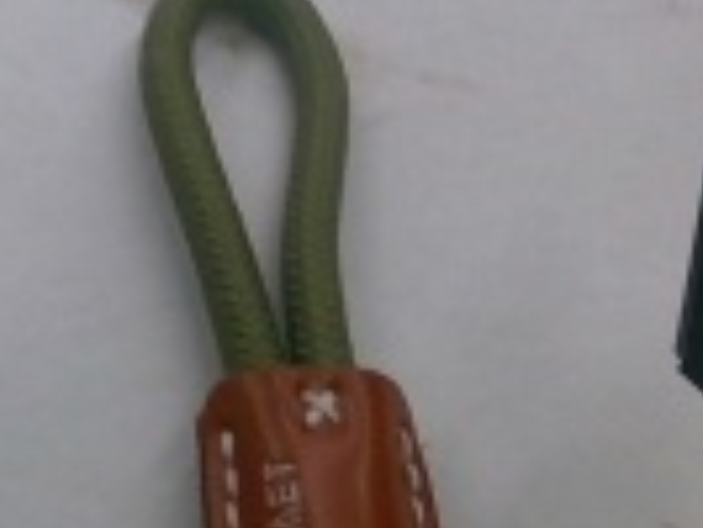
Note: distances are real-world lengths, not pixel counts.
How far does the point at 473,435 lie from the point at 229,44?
6.4cm

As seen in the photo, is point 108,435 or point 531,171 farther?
point 531,171

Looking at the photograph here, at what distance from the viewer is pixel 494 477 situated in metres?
0.136

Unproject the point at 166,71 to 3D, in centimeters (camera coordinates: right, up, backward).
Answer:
(-2.4, 2.5, -14.5)

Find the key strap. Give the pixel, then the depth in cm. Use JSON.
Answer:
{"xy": [282, 409], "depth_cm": 11.9}

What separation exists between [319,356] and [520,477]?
0.027m

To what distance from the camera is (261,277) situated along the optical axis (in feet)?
0.447

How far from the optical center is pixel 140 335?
0.137 m

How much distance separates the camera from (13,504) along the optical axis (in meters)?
0.124

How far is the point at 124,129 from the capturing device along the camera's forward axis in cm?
15.1

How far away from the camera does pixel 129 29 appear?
161 mm

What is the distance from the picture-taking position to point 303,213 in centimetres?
14.1

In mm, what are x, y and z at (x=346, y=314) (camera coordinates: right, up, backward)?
(-1, -6, -137)

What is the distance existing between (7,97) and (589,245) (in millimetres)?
79

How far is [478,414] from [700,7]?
79 mm

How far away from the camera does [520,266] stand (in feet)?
0.494

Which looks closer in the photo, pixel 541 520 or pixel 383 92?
pixel 541 520
